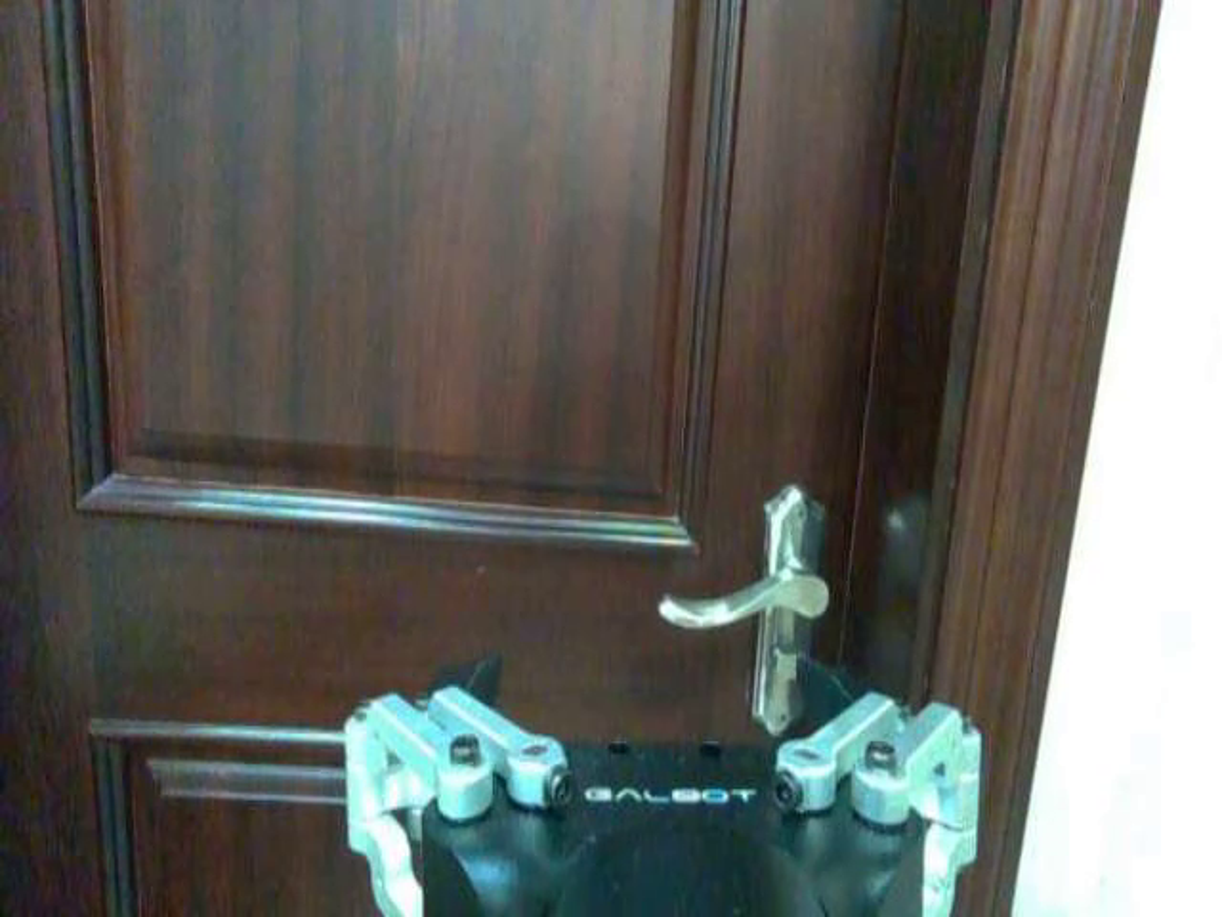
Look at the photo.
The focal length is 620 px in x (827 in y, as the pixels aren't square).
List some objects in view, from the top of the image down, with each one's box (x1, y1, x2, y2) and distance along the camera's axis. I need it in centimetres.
brown wooden door: [0, 0, 983, 913]; 42.4 cm
silver door handle: [659, 567, 829, 629]; 40.9 cm

